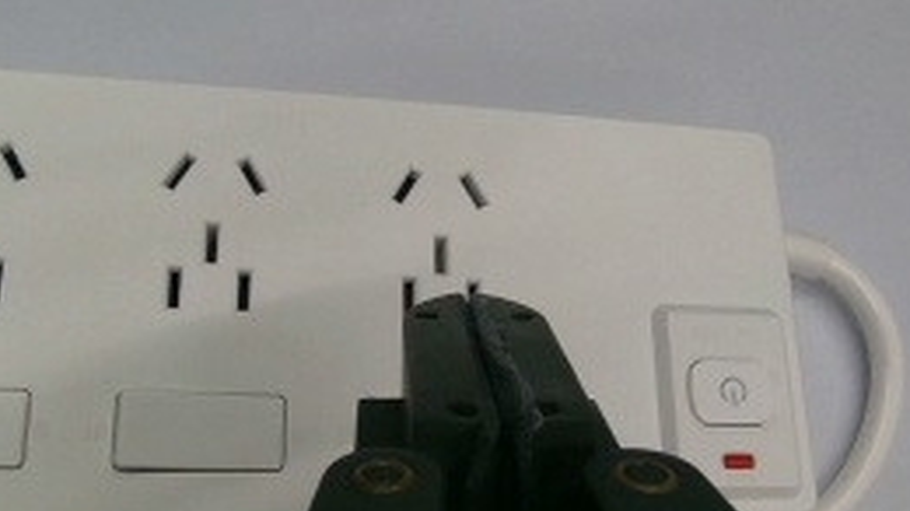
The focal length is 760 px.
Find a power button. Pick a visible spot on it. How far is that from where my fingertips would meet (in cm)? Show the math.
Where the fingertips would meet: at (484, 367), depth ≈ 11.2 cm
Power button: at (733, 393), depth ≈ 15.1 cm
Forward = object depth − fingertip depth = 15.1 − 11.2 = 3.9 cm
Right of the fingertips ≈ 5.3 cm
Down from the fingertips ≈ 0.6 cm
Distance = √(forward² + right² + down²) = √(3.9² + 5.3² + 0.6²) = 6.6 cm
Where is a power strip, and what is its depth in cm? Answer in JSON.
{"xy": [47, 288], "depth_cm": 13.6}
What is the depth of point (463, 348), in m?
0.095
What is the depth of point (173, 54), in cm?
17.6
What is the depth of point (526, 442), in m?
0.079
